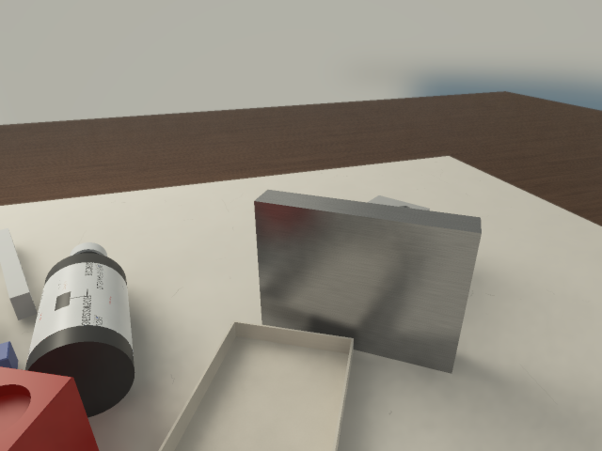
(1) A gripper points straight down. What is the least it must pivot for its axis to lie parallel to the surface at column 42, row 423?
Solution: 0 deg
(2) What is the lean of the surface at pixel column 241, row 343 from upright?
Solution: 90 deg
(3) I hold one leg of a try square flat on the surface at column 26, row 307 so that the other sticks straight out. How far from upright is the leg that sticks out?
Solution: 90 deg
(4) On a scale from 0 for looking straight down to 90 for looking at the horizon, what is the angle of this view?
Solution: 63 deg
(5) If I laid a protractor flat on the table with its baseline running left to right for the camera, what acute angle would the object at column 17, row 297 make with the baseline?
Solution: 52 deg
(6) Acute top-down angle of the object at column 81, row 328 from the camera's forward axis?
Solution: 23 deg
